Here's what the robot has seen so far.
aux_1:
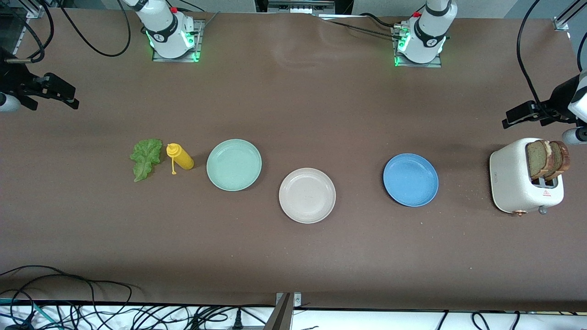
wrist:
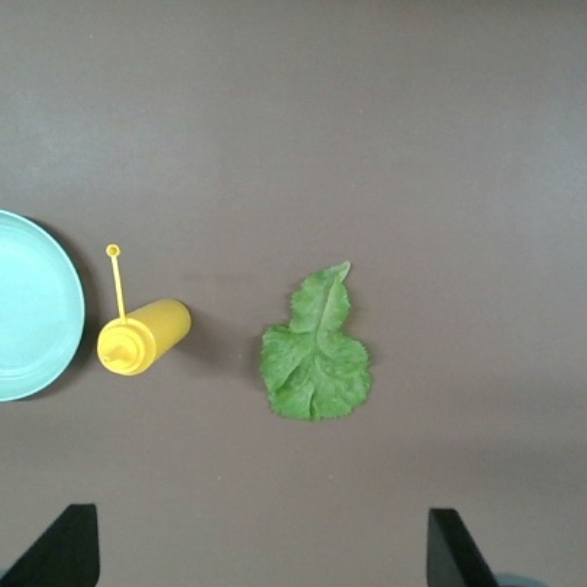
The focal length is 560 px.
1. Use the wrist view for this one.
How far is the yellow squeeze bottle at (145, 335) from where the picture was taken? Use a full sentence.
Relative to the camera, the yellow squeeze bottle at (145, 335) sits at a depth of 17.7 in.
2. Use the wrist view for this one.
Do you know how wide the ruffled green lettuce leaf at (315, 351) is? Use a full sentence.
The ruffled green lettuce leaf at (315, 351) has a width of 3.8 in.
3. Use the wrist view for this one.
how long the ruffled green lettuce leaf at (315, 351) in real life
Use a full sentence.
The object referred to as the ruffled green lettuce leaf at (315, 351) is roughly 5.5 in long.
